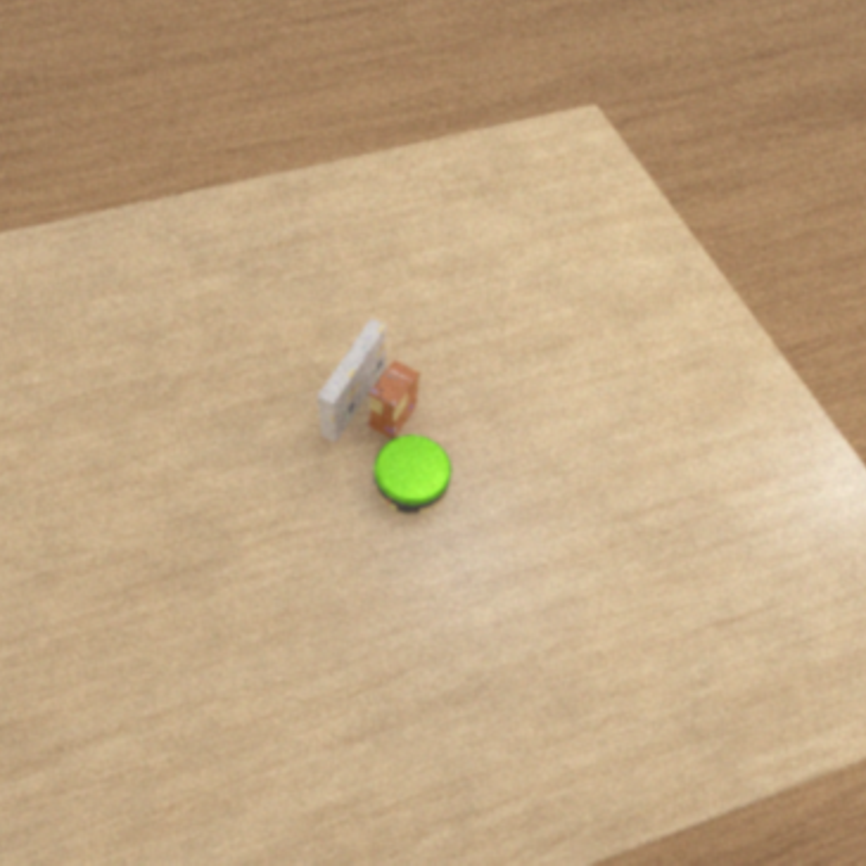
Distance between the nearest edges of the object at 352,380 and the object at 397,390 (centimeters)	2.3 centimetres
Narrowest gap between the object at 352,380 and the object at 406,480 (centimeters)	5.6 centimetres
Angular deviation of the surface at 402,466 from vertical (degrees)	90 deg
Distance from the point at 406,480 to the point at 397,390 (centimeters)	9.9 centimetres
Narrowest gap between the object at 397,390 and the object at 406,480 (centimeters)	1.3 centimetres
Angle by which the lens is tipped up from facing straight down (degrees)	30 deg
